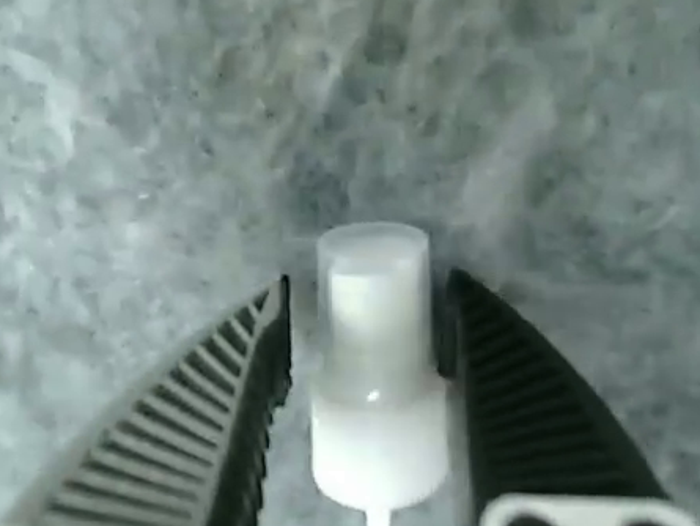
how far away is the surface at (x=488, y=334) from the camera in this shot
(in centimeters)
Close to 11 centimeters.
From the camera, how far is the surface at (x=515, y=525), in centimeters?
Depth: 8 centimeters.
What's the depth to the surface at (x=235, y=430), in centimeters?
Depth: 9 centimeters.
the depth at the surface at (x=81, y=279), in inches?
It's 6 inches away.
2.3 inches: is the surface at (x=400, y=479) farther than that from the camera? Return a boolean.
True
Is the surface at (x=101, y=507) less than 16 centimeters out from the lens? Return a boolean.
True
